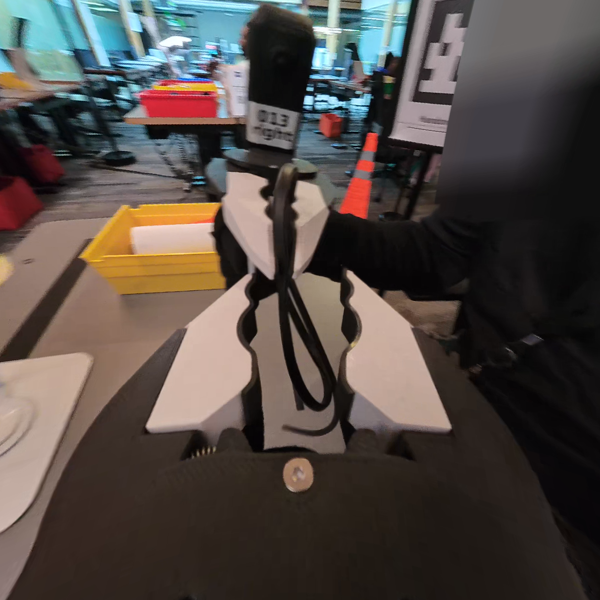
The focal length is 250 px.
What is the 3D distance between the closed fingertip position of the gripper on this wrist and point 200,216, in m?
0.556

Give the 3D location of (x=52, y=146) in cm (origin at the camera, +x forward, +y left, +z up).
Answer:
(323.0, 318.2, 197.1)

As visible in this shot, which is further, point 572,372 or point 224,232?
point 572,372

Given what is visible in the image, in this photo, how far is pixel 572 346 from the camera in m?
0.254

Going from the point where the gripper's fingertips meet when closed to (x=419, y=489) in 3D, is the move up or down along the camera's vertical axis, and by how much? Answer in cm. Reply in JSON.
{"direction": "down", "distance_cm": 5.1}

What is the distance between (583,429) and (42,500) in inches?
22.19

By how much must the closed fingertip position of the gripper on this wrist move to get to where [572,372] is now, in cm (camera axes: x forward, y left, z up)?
(9.9, -27.2, -8.7)

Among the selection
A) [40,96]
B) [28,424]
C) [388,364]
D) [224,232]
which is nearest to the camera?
[388,364]

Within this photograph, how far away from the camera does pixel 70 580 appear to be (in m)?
0.038

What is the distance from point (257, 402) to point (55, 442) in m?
0.412

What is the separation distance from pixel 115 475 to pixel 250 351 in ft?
0.139

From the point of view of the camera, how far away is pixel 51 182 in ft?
8.598

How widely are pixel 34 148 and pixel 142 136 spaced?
2012 millimetres

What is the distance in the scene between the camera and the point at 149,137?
159.3cm

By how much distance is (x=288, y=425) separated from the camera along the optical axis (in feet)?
1.143

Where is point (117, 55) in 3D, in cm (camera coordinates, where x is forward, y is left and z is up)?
(497.0, 361.2, 483.4)

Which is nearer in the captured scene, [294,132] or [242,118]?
[294,132]

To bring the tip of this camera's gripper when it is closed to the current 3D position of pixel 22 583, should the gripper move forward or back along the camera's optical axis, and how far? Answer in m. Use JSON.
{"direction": "back", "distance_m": 0.111}

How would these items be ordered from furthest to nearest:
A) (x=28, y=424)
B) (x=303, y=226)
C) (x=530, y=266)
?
1. (x=28, y=424)
2. (x=530, y=266)
3. (x=303, y=226)

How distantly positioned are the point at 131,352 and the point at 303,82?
446mm

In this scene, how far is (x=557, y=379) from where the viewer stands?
0.846 ft

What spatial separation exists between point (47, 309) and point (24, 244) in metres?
0.302

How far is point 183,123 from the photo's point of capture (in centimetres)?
145.6

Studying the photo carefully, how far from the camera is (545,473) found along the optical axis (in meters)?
0.275

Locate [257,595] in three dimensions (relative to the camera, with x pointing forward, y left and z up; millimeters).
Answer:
(36, 6, -43)

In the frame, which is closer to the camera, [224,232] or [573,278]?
[224,232]

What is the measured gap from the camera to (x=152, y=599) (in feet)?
0.118
